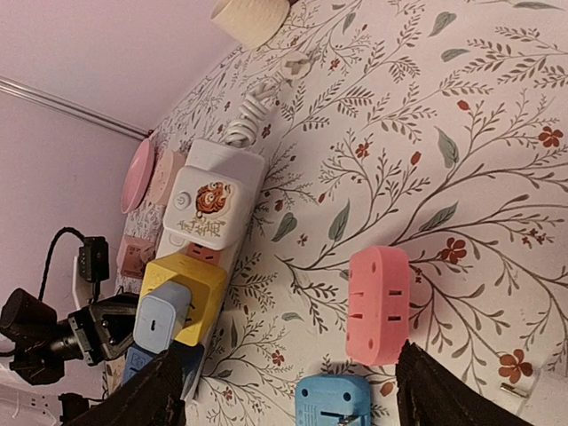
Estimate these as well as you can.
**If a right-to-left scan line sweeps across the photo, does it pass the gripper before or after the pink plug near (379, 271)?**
After.

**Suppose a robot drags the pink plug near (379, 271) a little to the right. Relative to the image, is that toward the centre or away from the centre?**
Away from the centre.

